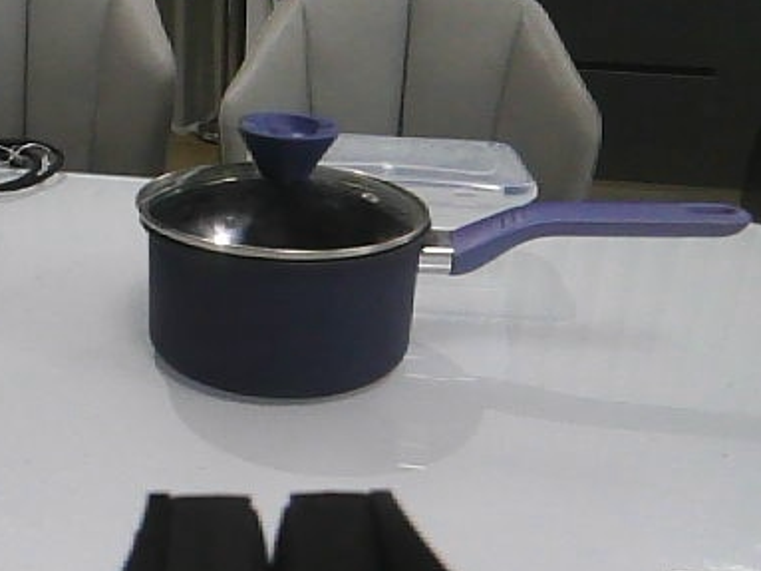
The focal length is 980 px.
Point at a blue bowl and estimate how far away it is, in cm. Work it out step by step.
Location: (287, 144)
Edges: (249, 148), (326, 148)
Size in pixels = 326 − 249 = 77 px
Physical size ≈ 4.5 cm
Distance = focal length × physical size ÷ size in pixels = 980 × 4.5 ÷ 77 = 57.3 cm
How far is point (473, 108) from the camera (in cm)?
135.5
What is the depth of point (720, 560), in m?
0.43
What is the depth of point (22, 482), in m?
0.46
